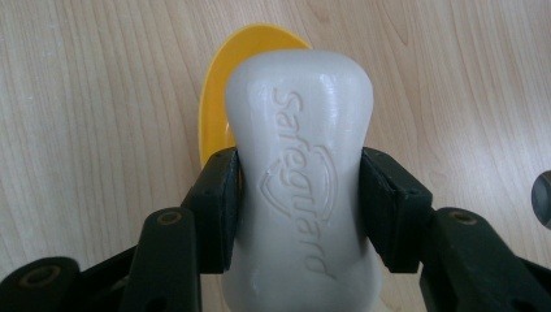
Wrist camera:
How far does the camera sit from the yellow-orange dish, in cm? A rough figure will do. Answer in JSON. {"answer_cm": 13}
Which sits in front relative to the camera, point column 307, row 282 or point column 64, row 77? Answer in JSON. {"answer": "point column 307, row 282"}
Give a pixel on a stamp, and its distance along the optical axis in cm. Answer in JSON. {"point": null, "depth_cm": null}
